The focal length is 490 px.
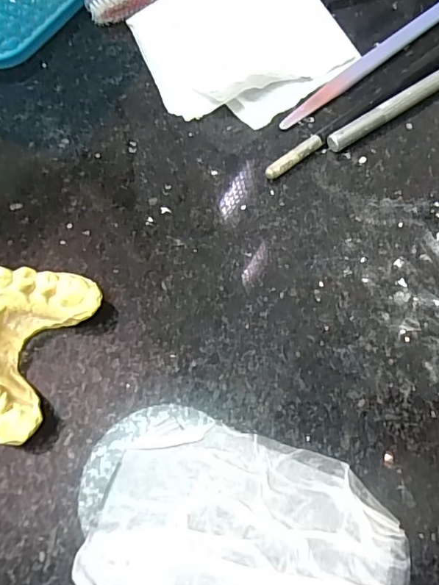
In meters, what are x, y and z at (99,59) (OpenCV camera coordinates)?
(-0.062, -0.123, 0.251)

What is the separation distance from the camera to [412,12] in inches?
9.30

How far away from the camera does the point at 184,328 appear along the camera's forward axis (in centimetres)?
18.0

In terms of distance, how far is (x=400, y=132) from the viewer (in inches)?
7.93

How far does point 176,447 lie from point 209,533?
0.086 ft

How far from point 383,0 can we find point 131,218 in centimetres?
18.8

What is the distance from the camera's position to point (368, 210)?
0.187m

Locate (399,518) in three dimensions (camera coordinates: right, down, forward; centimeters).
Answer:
(5.3, 6.4, 14.3)

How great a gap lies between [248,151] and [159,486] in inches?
5.31

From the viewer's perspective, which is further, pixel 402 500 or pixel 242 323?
pixel 242 323

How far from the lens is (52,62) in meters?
0.256

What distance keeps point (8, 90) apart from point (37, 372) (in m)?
0.151

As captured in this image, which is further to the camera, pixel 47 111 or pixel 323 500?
pixel 47 111

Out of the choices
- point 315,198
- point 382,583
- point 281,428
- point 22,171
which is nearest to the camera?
point 382,583

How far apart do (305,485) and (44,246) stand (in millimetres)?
134

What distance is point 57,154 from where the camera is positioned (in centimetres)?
22.6

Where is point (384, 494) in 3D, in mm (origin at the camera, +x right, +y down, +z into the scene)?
(50, 59, 146)

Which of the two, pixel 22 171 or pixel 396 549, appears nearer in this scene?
pixel 396 549

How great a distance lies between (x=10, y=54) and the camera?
0.249 meters

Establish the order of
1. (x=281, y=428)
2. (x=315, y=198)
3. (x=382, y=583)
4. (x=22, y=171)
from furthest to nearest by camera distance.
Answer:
(x=22, y=171), (x=315, y=198), (x=281, y=428), (x=382, y=583)

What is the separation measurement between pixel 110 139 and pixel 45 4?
0.309ft

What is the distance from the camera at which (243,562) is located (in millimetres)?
146

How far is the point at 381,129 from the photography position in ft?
0.666
